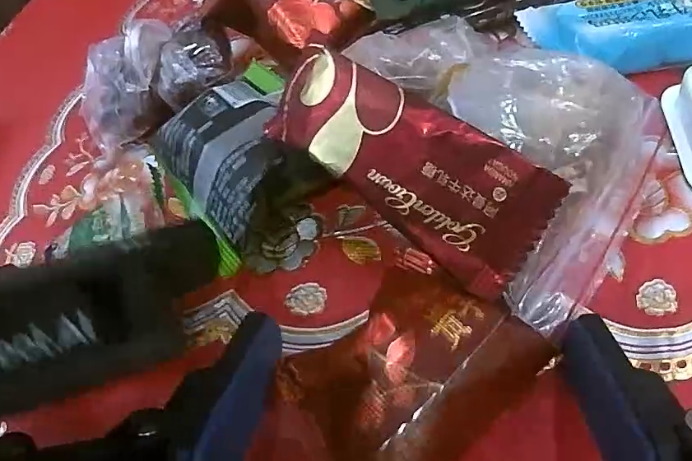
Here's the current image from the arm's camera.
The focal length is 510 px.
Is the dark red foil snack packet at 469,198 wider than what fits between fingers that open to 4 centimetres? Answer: nope
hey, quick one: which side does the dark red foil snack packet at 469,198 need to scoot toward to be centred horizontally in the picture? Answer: left
